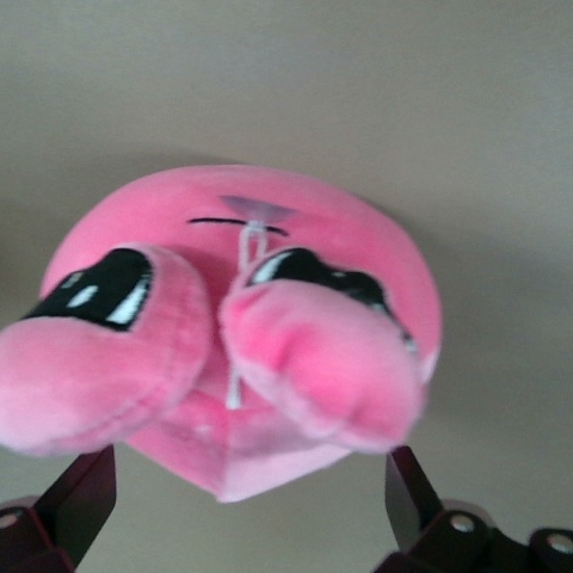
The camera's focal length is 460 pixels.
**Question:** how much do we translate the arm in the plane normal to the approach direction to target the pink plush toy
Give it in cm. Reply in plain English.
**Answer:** Jog 0.3 cm to the left and 5.6 cm up.

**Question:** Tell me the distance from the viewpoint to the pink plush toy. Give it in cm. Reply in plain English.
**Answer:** 11.9 cm from the camera.

